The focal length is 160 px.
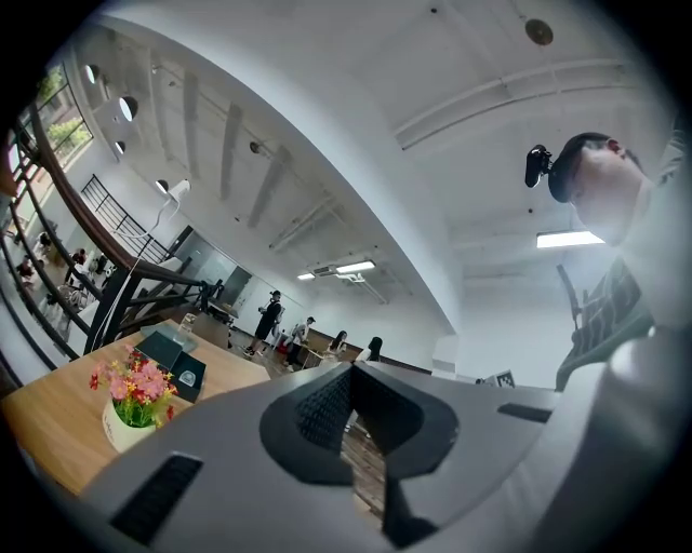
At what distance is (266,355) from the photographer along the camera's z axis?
4173 millimetres

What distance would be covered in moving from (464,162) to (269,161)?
3.505 meters

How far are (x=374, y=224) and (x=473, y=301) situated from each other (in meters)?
2.672

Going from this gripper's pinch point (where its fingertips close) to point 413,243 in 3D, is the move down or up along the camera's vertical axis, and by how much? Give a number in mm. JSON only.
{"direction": "up", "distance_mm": 424}

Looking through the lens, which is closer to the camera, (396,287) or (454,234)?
(454,234)

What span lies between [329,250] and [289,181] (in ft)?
6.658

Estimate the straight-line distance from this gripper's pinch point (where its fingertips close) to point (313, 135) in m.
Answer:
1.298

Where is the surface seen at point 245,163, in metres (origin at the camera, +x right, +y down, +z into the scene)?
(-2.468, -2.805, 3.039)

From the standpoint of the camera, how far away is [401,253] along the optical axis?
4.714 feet

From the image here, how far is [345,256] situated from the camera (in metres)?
4.367

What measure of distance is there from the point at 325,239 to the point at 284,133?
331.0 cm

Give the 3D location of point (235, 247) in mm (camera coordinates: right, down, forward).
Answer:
(-4319, -1232, 5417)

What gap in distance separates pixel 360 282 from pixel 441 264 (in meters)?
2.187

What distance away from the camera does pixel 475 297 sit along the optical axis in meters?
2.652

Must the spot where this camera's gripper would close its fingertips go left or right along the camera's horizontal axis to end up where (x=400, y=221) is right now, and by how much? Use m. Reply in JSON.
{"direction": "right", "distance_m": 0.473}

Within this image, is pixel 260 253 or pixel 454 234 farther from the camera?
pixel 260 253

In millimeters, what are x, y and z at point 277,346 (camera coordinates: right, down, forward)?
(-2680, 2476, 5590)

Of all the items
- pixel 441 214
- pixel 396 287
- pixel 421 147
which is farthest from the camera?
pixel 396 287

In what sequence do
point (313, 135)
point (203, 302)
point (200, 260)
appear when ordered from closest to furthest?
point (313, 135)
point (203, 302)
point (200, 260)

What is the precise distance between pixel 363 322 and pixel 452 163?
3969 mm

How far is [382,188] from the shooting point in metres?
1.309

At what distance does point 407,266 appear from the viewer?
5.139ft

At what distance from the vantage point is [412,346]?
3.134m

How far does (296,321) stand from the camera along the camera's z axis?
6424 millimetres

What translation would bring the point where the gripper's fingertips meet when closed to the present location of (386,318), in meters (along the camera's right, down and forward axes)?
(0.936, 0.903, 3.886)

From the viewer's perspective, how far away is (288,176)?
2.948 m

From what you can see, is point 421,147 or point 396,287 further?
point 396,287
